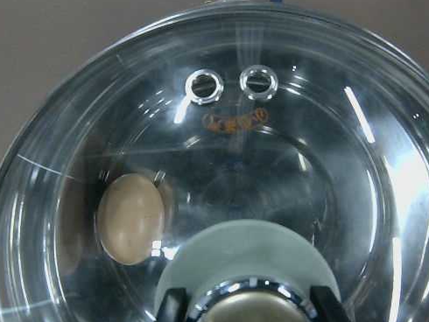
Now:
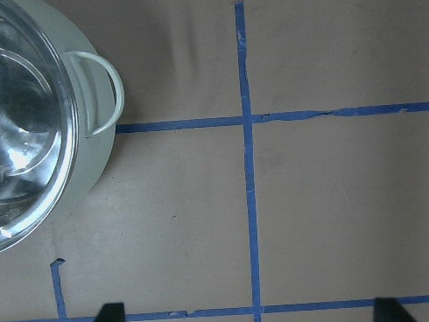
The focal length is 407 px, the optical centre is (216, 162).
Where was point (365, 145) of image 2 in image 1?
out of view
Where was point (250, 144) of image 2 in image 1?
out of view
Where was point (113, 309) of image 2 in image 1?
on the gripper
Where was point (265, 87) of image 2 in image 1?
out of view
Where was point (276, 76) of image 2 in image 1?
out of view
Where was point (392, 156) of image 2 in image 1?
out of view
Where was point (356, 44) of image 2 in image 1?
out of view
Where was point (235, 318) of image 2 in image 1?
out of view
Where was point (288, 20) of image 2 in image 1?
out of view
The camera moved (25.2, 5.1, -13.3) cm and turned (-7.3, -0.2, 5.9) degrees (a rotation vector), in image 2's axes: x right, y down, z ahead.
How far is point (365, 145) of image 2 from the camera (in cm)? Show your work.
Match in image 1: out of view, so can't triangulate
Estimated depth: about 46.7 cm
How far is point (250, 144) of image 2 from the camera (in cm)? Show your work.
Match in image 1: out of view, so can't triangulate
Estimated depth: about 46.9 cm
